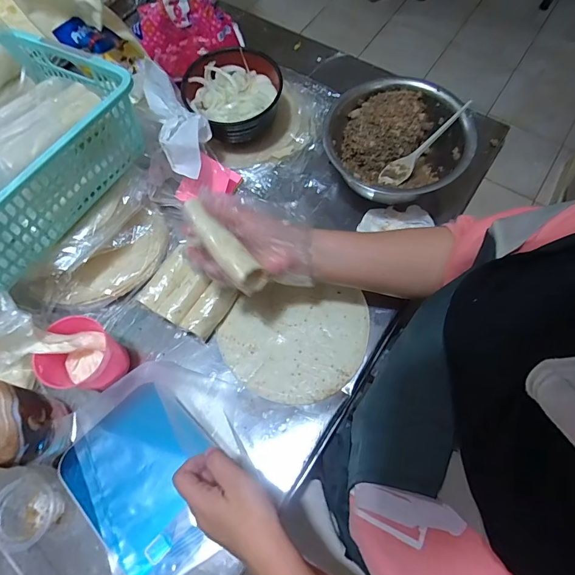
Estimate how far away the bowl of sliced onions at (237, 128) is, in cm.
57.5
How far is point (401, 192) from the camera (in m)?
0.492
